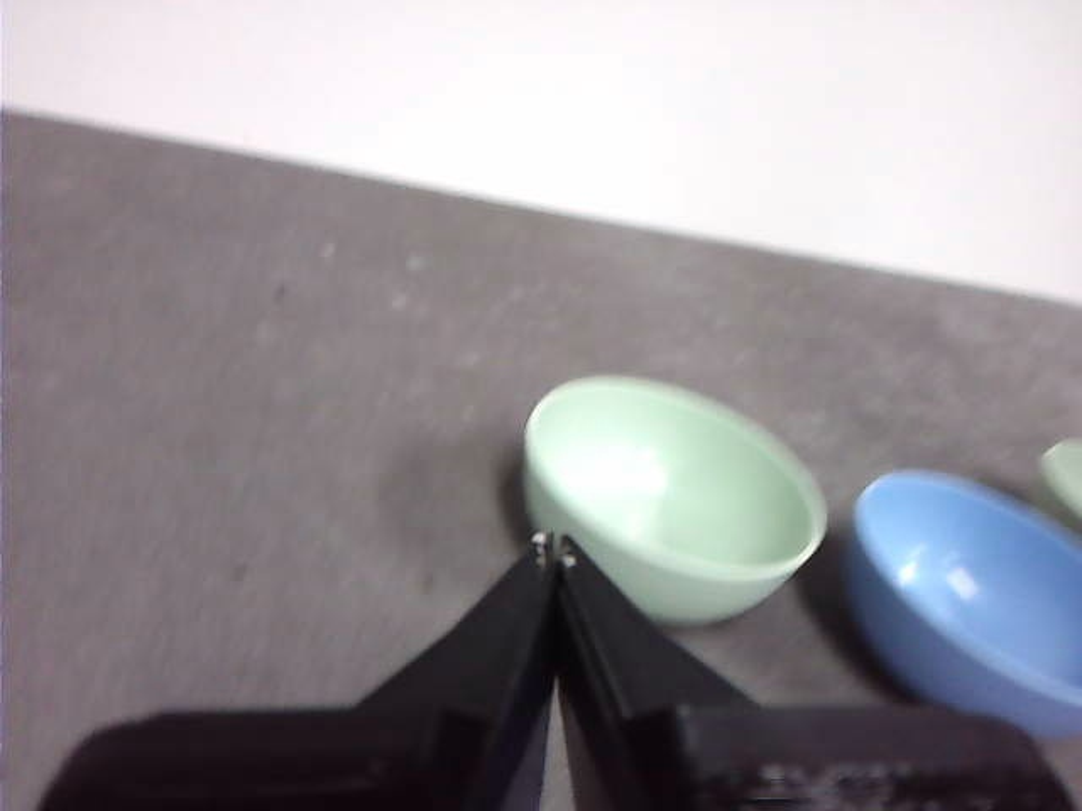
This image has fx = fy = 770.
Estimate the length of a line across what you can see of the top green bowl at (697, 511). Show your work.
Actual size ≈ 13.3 cm
Edge pixels: (545, 398), (783, 581)
Size in pixels = √((783 − 545)² + (581 − 398)²) = 300 px
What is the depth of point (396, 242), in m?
0.638
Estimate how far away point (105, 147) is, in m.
0.647
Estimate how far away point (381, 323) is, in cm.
51.2
